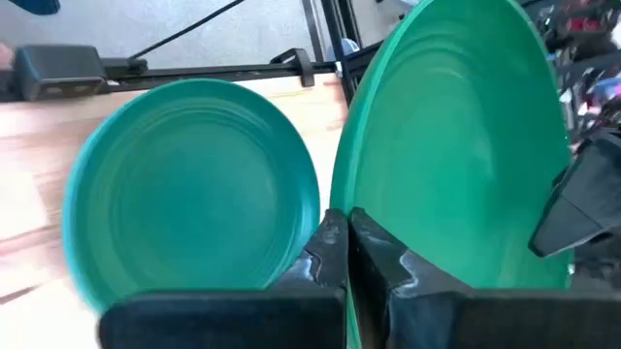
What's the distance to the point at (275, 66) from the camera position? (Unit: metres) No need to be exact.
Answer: 0.44 metres
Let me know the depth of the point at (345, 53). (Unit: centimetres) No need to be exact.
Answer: 54 centimetres
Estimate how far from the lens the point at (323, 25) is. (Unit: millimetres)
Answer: 560 millimetres
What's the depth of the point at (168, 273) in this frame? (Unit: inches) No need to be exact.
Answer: 11 inches
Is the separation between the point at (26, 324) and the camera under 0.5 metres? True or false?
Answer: true
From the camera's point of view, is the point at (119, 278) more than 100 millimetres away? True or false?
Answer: true
